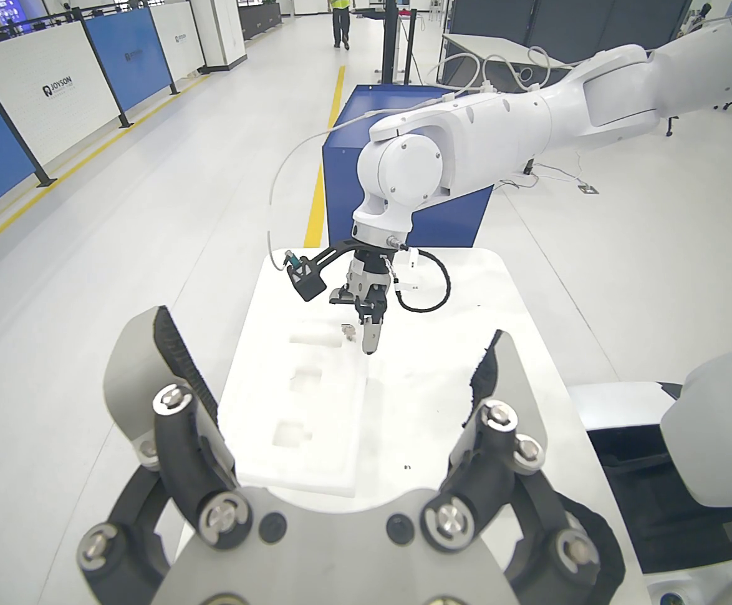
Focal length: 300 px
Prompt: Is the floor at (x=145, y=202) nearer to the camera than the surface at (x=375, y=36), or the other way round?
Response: The floor at (x=145, y=202)

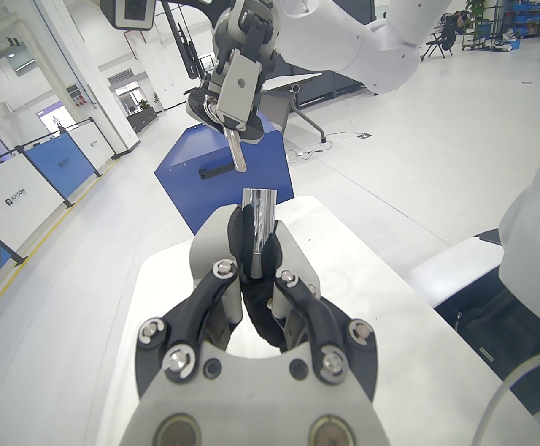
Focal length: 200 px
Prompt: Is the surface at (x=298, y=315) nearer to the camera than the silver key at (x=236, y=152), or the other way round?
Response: The surface at (x=298, y=315)

